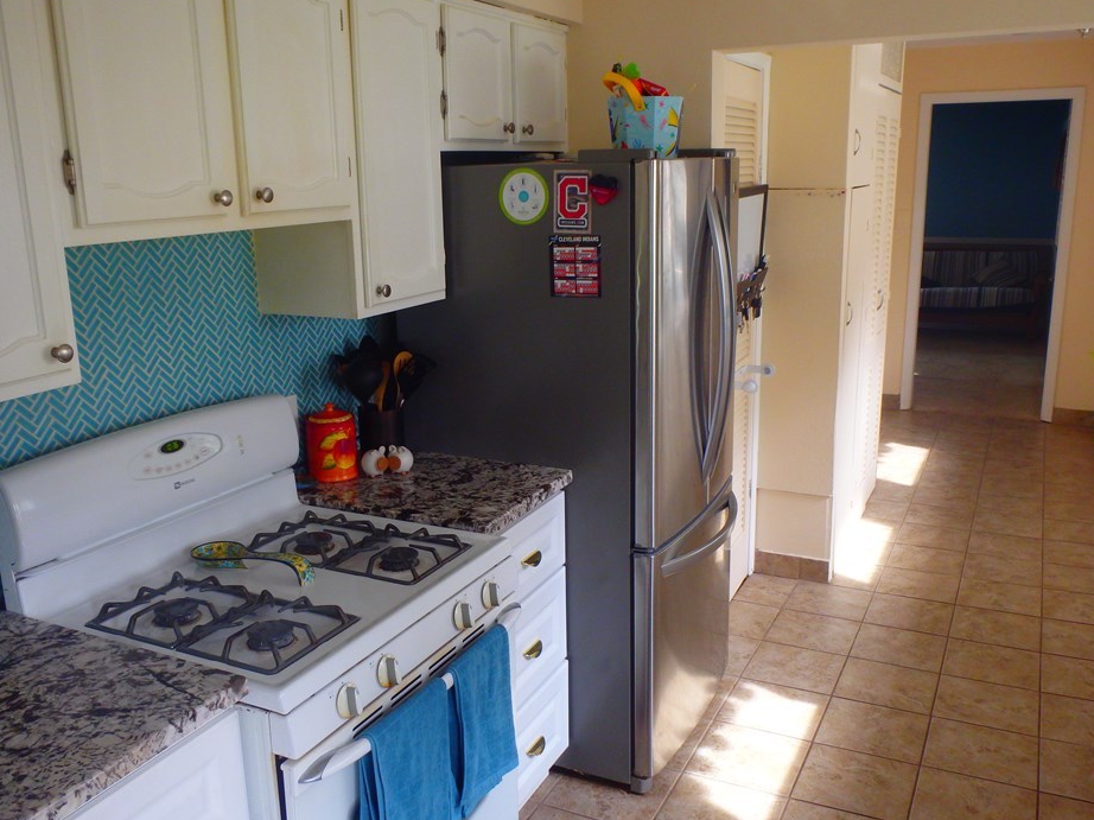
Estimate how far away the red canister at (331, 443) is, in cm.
263.3
